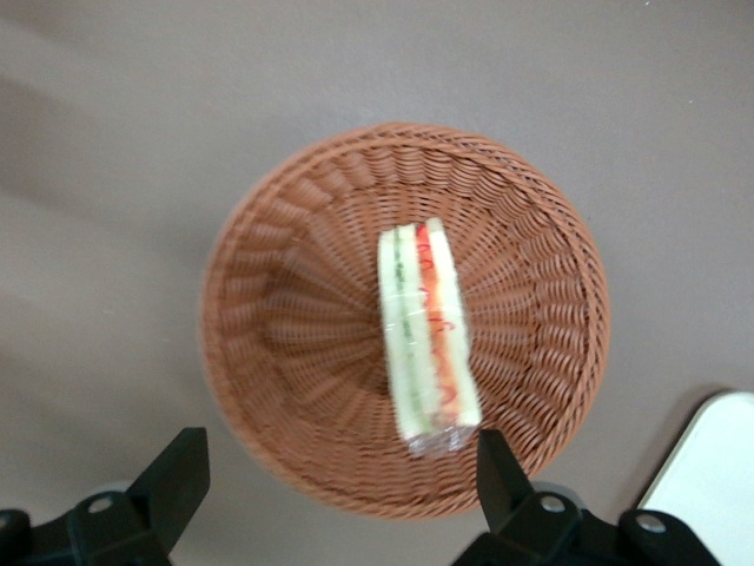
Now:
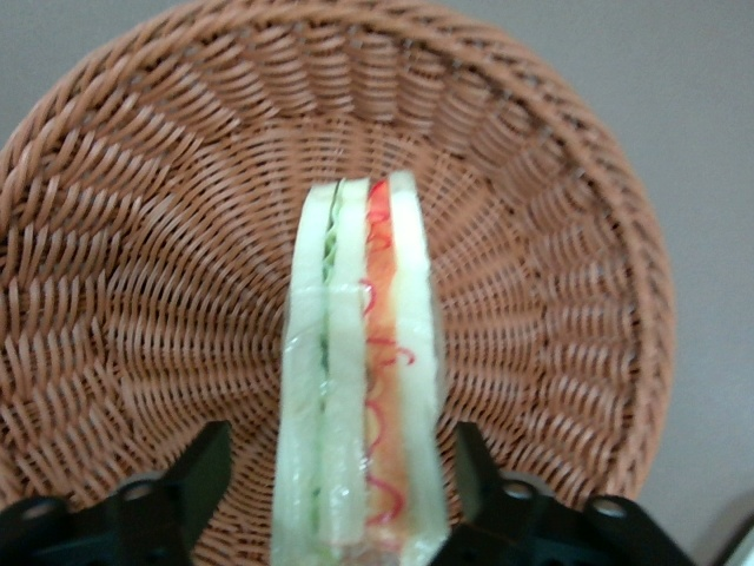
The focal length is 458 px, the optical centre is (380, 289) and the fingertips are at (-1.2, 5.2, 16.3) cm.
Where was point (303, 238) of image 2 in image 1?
[383, 267]
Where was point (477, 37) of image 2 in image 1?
[469, 141]
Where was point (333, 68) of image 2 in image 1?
[385, 164]
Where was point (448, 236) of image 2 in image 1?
[466, 249]
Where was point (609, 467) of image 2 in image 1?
[579, 376]
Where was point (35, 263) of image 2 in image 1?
[232, 298]
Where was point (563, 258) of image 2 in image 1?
[539, 253]
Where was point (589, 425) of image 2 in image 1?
[567, 353]
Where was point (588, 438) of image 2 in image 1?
[567, 361]
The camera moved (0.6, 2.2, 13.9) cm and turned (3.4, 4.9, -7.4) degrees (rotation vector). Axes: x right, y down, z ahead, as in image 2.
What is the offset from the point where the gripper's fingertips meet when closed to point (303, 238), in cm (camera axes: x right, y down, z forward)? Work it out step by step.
In image 1: (383, 267)
Lens distortion: small
Without the rotation = (383, 267) rotated by (-3.4, -4.9, 7.4) degrees = (345, 292)
Shift in y = 292 - 238 = 54 px
Pixels from centre = 292 - 289 = 3 px
Depth = (focal length * move down - pixels from centre * move ahead) / shift = (458 * 2.2 - 3 * 13.9) / 54 = (1007.6 - 41.7) / 54 = 965.9 / 54 = 17.9 cm
Right of the camera = (x - centre x) * depth / focal length = (303 - 380) * 17.9 / 458 = -3.0 cm
Down from the camera = (y - centre y) * depth / focal length = (238 - 289) * 17.9 / 458 = -2.0 cm
Offset = (right, down, depth) - fingertips = (-3.0, -2.0, 17.9) - (-1.2, 5.2, 16.3) = (-1.8, -7.2, 1.6) cm
Between the fingers? no
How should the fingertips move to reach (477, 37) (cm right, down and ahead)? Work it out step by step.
In image 1: (469, 141)
Lens distortion: small
Without the rotation = (469, 141) rotated by (-3.4, -4.9, 7.4) degrees = (444, 182)
Shift in y = 182 - 37 = 145 px
Pixels from centre = 182 - 289 = -107 px
Depth = (focal length * move down - pixels from centre * move ahead) / shift = (458 * 2.2 - (-107) * 13.9) / 145 = (1007.6 - (-1487.3)) / 145 = 2494.9 / 145 = 17.2 cm
Right of the camera = (x - centre x) * depth / focal length = (477 - 380) * 17.2 / 458 = 3.6 cm
Down from the camera = (y - centre y) * depth / focal length = (37 - 289) * 17.2 / 458 = -9.5 cm
Offset = (right, down, depth) - fingertips = (3.6, -9.5, 17.2) - (-1.2, 5.2, 16.3) = (4.8, -14.7, 0.9) cm
Between the fingers? no
